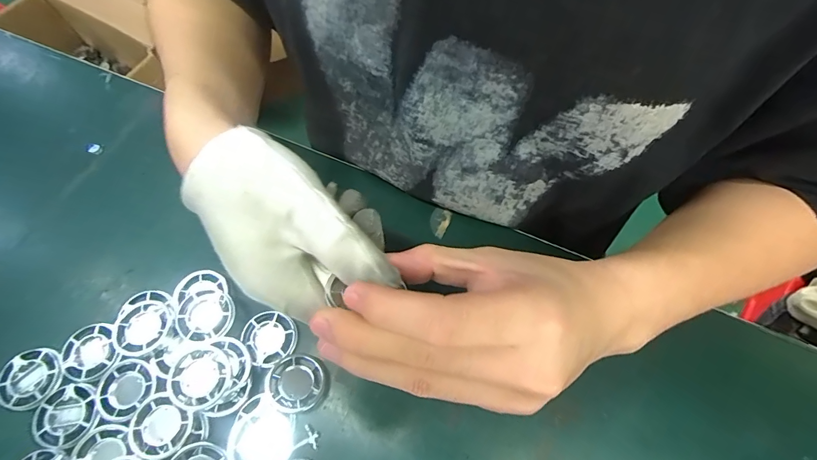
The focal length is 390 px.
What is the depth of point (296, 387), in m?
0.267
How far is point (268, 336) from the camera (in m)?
0.278
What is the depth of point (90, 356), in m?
0.275
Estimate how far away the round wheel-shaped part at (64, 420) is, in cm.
25.9
